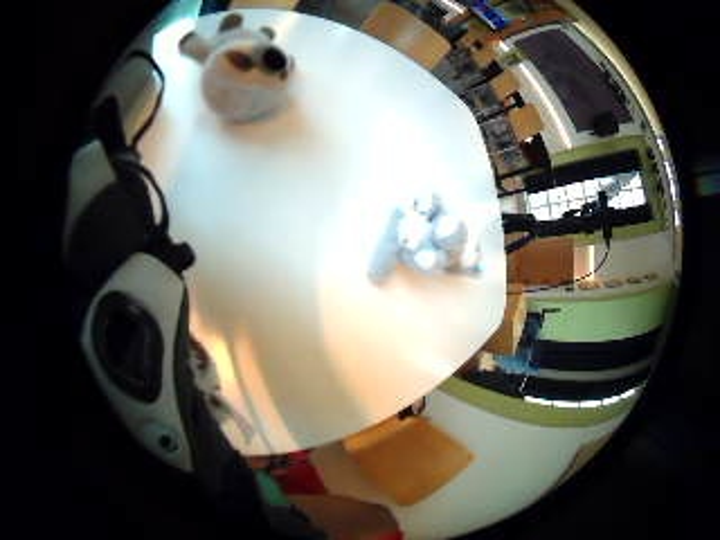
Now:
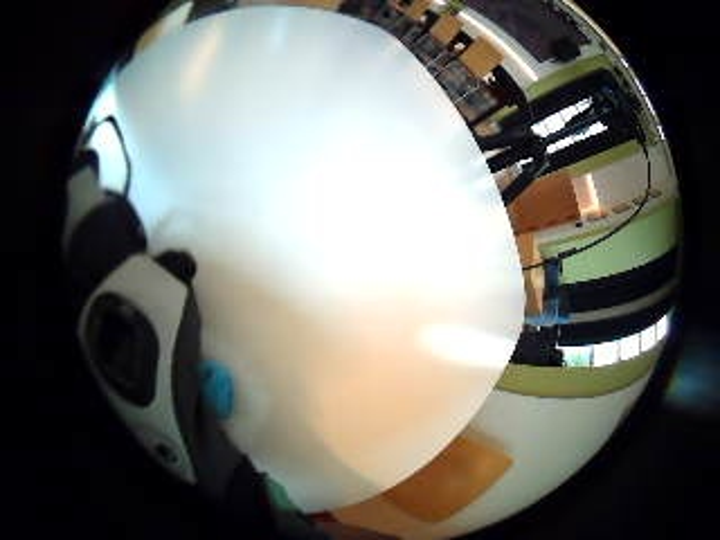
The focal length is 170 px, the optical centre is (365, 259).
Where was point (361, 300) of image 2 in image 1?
[473, 276]
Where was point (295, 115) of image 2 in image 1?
[469, 221]
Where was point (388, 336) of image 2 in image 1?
[475, 288]
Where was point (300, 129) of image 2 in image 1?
[470, 227]
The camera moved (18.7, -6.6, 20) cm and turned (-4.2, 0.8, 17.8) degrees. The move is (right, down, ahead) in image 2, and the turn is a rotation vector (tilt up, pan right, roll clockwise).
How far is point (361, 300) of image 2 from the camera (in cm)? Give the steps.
In image 1: (473, 276)
Lens distortion: too large to triangulate
Estimated depth ≈ 7.1 cm
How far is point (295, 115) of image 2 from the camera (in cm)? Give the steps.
In image 1: (469, 221)
Lens distortion: too large to triangulate
Estimated depth ≈ 6.7 cm
